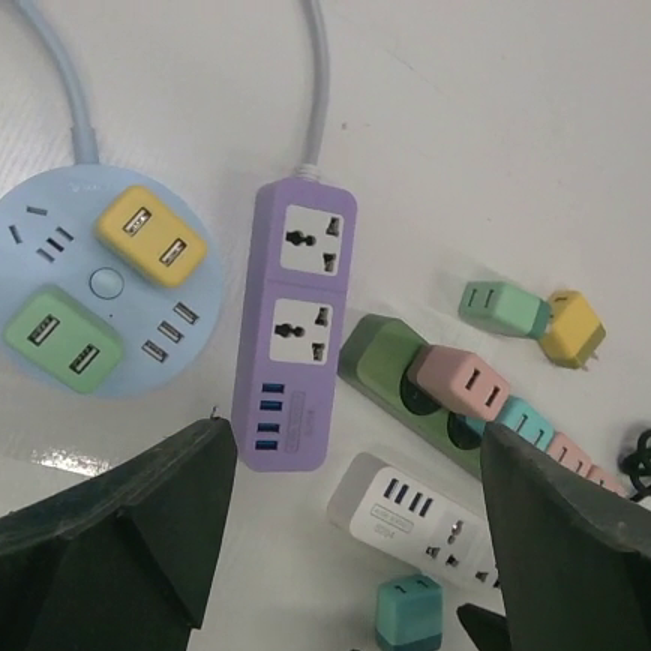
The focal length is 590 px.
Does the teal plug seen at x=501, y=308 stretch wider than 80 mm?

No

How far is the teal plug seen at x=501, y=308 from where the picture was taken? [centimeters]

The depth is 37.0 cm.

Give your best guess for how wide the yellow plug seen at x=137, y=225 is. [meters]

Roughly 0.026 m.

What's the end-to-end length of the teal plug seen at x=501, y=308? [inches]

2.3 in.

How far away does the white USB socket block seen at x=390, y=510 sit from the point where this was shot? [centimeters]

36.2 cm.

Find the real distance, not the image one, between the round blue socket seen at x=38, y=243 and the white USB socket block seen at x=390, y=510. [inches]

Just about 9.4 in.

